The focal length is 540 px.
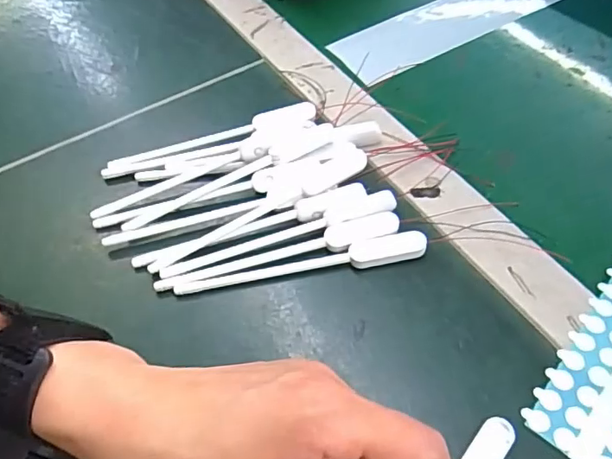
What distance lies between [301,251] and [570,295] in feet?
0.502

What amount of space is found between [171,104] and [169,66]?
0.044 meters

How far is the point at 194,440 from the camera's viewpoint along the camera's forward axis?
0.184 metres

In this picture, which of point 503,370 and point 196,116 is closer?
point 503,370

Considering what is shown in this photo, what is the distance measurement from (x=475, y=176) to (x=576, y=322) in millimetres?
111

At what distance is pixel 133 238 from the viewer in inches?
13.02

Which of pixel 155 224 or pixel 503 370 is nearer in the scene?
pixel 503 370

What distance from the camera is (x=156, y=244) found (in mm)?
328

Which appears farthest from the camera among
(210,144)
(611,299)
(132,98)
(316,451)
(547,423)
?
(132,98)

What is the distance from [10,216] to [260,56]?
0.713 ft

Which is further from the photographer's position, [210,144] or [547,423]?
[210,144]

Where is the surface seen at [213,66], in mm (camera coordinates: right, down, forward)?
(-73, -129, 429)

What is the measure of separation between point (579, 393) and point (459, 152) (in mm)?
167

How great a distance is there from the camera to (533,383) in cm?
27.5

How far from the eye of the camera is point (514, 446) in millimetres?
256

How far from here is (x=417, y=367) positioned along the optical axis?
11.20 inches

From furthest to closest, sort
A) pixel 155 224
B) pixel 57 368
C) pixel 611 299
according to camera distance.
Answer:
pixel 155 224 → pixel 611 299 → pixel 57 368

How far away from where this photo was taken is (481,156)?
1.191ft

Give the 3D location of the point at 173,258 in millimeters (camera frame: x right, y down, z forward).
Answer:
(-78, 17, 320)

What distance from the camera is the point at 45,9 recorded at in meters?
0.480

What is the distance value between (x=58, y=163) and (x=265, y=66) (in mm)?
170

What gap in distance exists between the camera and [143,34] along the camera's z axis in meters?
0.457

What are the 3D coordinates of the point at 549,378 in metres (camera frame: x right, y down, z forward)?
(0.123, 0.075, 0.276)
